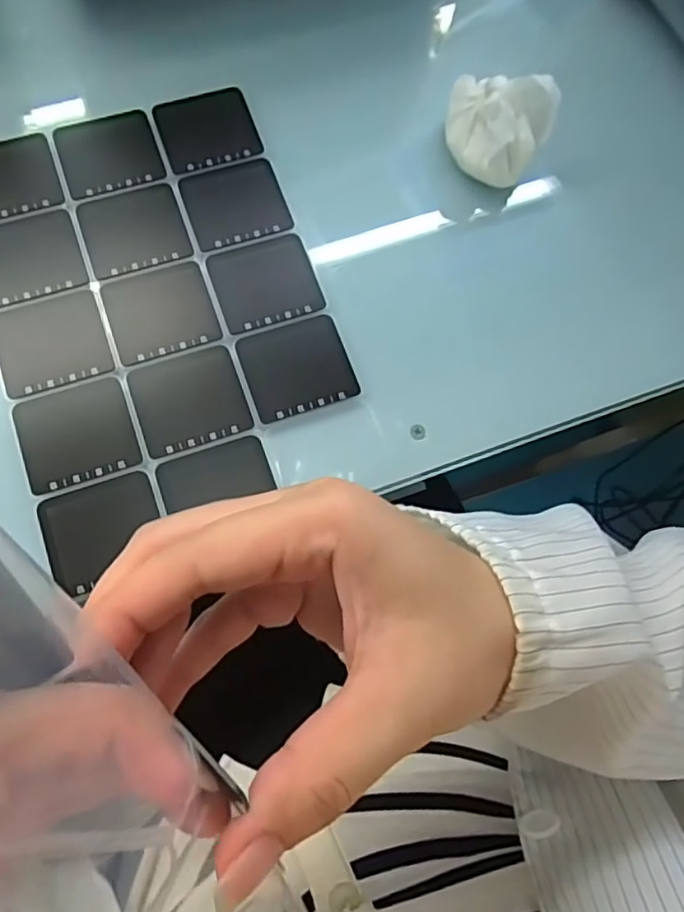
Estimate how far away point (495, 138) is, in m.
0.317
